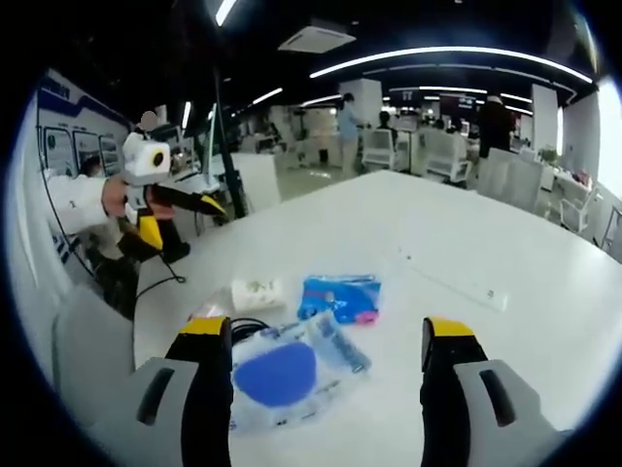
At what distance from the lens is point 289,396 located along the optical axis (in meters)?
0.178

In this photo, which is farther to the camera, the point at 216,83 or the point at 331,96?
the point at 331,96

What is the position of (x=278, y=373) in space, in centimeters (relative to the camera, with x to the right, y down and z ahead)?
(-5.4, 17.9, 20.2)

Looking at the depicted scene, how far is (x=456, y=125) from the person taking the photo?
2314 millimetres

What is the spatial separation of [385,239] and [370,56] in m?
4.510

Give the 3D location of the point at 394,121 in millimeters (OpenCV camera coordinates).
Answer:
(1183, -1736, 2933)

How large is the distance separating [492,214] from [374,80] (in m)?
5.475

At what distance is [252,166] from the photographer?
1908mm

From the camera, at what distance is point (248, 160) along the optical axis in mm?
2079

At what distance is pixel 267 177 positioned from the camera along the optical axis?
203.9 cm

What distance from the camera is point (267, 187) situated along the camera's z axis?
6.796ft

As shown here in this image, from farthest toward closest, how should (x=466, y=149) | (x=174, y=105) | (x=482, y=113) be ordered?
(x=174, y=105)
(x=466, y=149)
(x=482, y=113)

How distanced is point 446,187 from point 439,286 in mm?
635

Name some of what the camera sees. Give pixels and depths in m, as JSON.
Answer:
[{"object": "cup", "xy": [256, 292], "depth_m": 0.299}, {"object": "blue packet", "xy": [341, 296], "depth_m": 0.323}, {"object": "bag", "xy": [282, 369], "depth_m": 0.206}, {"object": "strip", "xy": [457, 282], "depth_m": 0.325}]

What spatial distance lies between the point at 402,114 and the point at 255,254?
3.446 metres

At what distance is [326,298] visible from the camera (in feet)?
1.069

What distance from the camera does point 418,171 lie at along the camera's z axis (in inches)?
131.85

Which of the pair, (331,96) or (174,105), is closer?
(174,105)
